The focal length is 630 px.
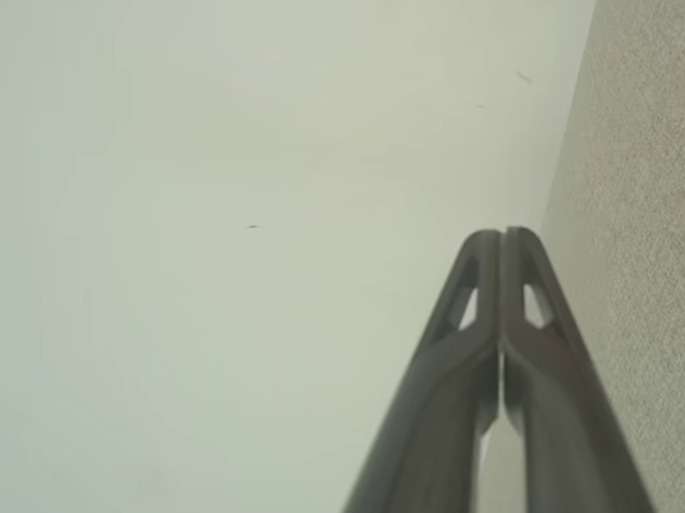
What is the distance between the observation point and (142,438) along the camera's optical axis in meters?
0.77

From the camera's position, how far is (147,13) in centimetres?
56.9

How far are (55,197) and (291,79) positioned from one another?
0.25 metres

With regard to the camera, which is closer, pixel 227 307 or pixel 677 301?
pixel 677 301

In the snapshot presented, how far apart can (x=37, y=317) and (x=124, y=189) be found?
0.608 feet

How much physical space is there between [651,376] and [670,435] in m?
0.03

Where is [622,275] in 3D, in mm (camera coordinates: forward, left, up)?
(291, -136, -10)

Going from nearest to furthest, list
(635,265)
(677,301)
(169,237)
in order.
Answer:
(677,301) → (635,265) → (169,237)

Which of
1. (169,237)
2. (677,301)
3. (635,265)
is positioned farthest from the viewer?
(169,237)

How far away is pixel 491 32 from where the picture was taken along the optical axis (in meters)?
0.53

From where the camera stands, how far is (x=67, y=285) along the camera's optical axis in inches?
28.39

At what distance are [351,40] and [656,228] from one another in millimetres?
368

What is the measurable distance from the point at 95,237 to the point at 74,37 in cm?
19.2

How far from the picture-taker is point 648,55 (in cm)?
28.6

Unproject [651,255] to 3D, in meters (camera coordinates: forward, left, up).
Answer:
(0.264, -0.137, 0.000)

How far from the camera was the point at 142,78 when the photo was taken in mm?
598

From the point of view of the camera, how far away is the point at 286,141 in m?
0.62

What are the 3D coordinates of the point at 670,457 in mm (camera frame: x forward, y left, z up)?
(229, -127, -81)

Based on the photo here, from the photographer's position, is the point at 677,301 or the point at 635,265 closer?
the point at 677,301

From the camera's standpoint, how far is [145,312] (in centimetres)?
70.6

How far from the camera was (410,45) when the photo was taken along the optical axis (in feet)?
1.81

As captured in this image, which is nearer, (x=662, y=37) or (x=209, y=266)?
(x=662, y=37)

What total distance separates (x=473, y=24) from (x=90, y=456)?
0.62m
